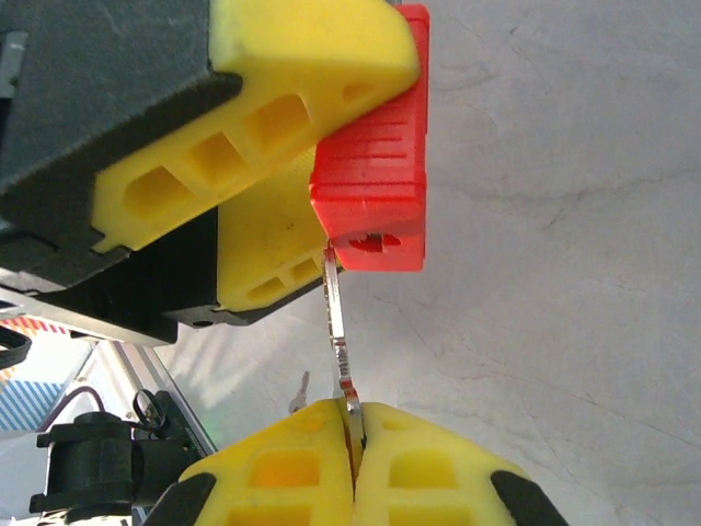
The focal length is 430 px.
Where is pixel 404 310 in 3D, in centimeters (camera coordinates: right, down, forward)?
(5.2, 4.0, 37.8)

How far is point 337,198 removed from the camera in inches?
3.00

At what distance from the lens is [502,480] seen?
6.1 centimetres

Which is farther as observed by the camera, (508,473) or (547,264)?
(547,264)

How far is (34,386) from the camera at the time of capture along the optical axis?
2.111 feet

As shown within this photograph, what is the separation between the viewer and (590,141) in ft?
1.092

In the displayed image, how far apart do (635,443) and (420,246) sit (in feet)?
0.855

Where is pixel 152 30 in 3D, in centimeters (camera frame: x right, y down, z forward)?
(-2.7, -3.3, 6.0)

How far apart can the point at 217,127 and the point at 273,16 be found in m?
0.018

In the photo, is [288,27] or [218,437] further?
[218,437]

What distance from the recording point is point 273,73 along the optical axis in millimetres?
61

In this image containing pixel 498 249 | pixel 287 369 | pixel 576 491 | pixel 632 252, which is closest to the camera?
pixel 576 491

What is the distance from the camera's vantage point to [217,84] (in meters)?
0.058

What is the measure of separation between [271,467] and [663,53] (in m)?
0.406

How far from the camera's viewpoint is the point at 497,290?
0.338 m

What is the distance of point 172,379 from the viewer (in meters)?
0.530

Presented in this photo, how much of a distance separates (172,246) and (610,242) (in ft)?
0.983
